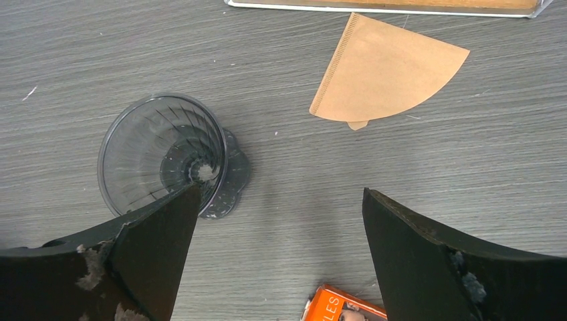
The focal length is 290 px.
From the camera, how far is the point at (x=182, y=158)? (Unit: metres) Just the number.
0.275

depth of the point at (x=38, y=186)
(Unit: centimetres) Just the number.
32.4

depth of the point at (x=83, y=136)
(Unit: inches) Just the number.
12.8

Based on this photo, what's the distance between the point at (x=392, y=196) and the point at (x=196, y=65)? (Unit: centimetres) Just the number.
24.5

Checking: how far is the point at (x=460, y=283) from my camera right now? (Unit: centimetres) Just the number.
6.8

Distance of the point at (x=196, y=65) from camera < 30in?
yes

